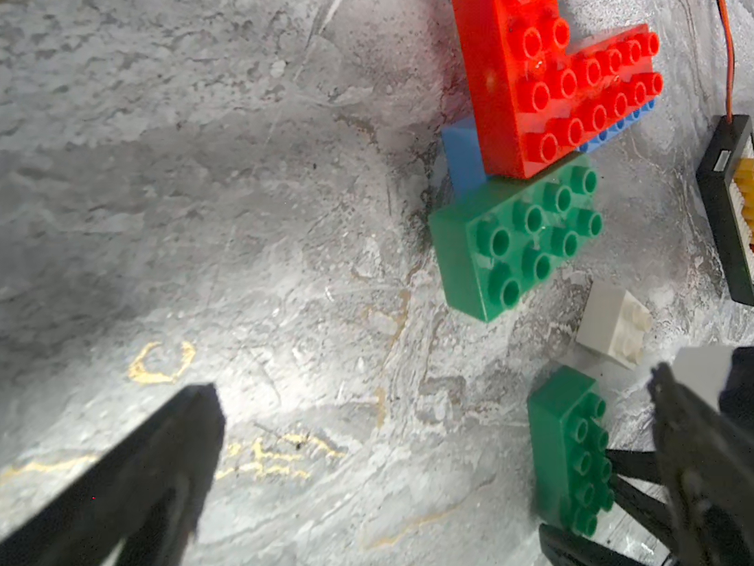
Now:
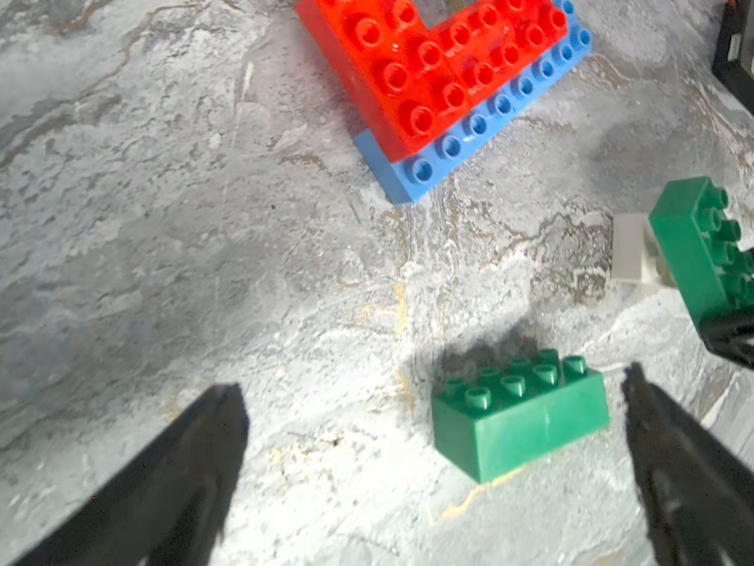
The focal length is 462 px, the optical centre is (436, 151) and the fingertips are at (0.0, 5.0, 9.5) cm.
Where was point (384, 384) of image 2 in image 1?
[362, 393]
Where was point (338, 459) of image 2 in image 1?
[295, 465]
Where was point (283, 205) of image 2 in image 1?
[324, 168]
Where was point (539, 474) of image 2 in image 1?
[467, 517]
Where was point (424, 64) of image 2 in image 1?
[562, 92]
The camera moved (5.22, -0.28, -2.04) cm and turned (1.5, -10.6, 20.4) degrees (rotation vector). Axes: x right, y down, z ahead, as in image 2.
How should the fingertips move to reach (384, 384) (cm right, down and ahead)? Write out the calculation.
In image 1: (362, 393)
Lens distortion: small
Without the rotation = (362, 393) rotated by (-1.5, 10.6, -20.4) degrees = (538, 405)
Disparity in x = 538 - 384 = 154 px
Pixels from centre = 538 - 436 = 102 px
Depth = (focal length × move right - pixels from centre × move ahead) / disparity = (462 × 5.22 - 102 × (-2.04)) / 154 = (2411.64 - (-208.08)) / 154 = 2619.72 / 154 = 17.0 cm
Right of the camera ≈ -1.9 cm
Down from the camera ≈ 8.0 cm
Offset = (right, down, depth) - fingertips = (-1.9, 8.0, 17.0) - (0.0, 5.0, 9.5) = (-1.9, 3.0, 7.5) cm
Is that point where the fingertips would close? no
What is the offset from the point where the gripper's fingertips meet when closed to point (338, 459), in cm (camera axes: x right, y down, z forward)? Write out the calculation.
In image 1: (295, 465)
Lens distortion: small
Without the rotation = (295, 465) rotated by (-1.5, 10.6, -20.4) degrees = (500, 492)
Disparity in x = 500 - 338 = 162 px
Pixels from centre = 500 - 436 = 64 px
Depth = (focal length × move right - pixels from centre × move ahead) / disparity = (462 × 5.22 - 64 × (-2.04)) / 162 = (2411.64 - (-130.56)) / 162 = 2542.2 / 162 = 15.7 cm
Right of the camera ≈ -3.3 cm
Down from the camera ≈ 9.8 cm
Offset = (right, down, depth) - fingertips = (-3.3, 9.8, 15.7) - (0.0, 5.0, 9.5) = (-3.3, 4.8, 6.2) cm
Is that point where the fingertips would close? no
